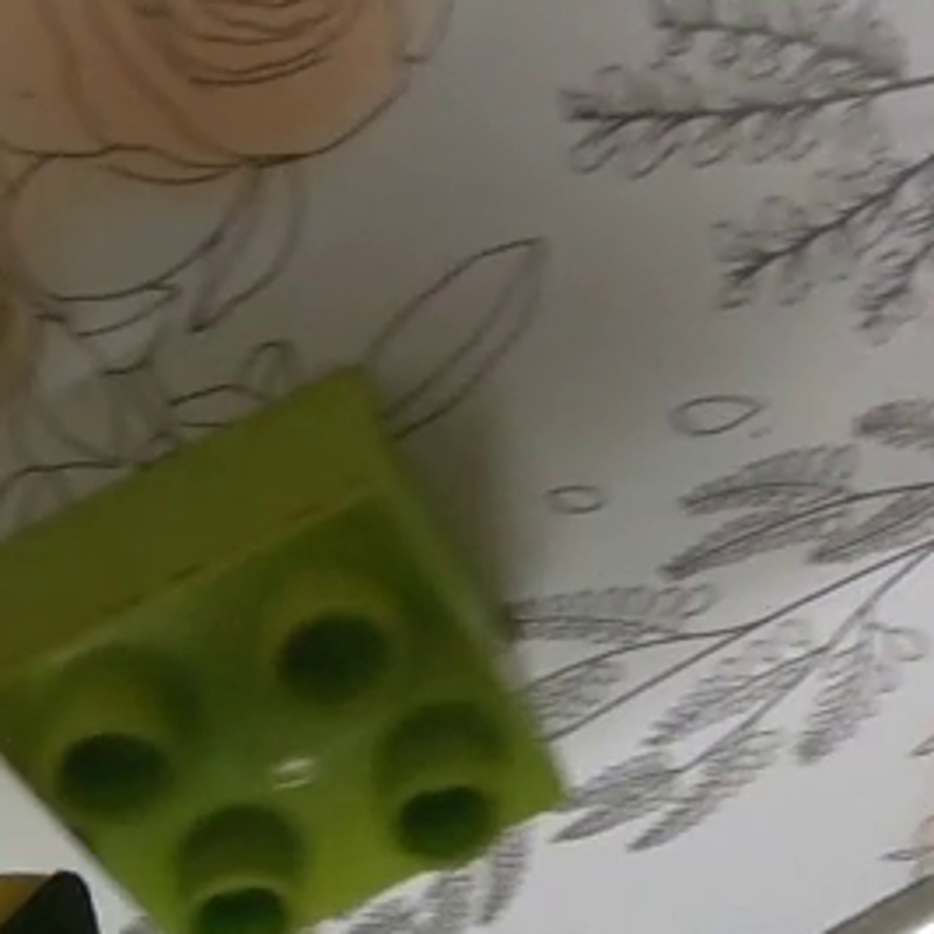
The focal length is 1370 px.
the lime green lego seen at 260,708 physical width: 3 centimeters.
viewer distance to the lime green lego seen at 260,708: 9 centimeters.
